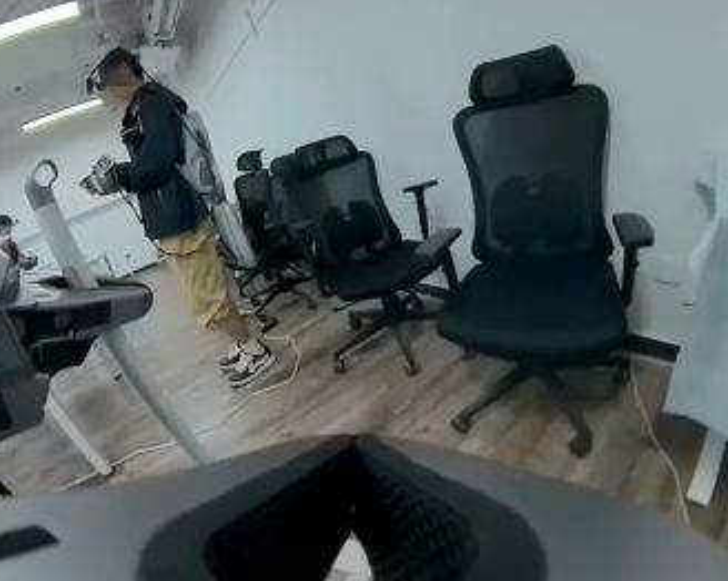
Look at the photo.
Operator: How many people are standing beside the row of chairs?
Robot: One person.
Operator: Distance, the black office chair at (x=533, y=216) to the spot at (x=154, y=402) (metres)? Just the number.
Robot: 1.14
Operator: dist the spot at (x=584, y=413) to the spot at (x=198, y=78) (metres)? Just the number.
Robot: 4.64
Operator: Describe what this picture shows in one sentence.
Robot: A tilted view of a room with a wood-look floor, where black mesh office chairs stand along a white wall and a person in a dark jacket and tan pants, wearing gear on their head and back, stands near a table.
